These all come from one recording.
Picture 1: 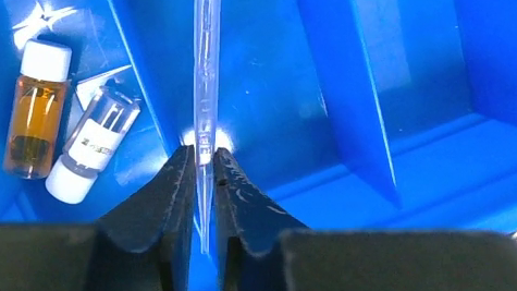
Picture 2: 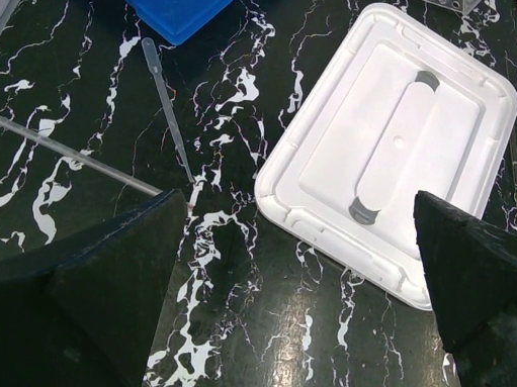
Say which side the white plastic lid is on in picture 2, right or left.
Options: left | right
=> right
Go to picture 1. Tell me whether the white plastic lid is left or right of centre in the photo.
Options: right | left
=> left
